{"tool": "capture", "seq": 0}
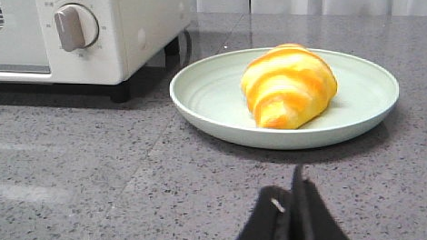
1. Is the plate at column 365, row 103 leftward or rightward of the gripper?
right
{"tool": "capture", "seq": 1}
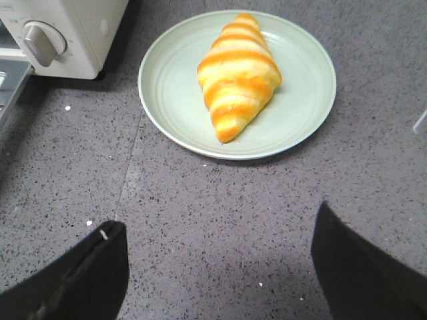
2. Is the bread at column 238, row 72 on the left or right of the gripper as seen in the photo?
My answer: right.
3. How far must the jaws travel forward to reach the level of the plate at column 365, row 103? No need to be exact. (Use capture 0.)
About 27 centimetres, forward only.
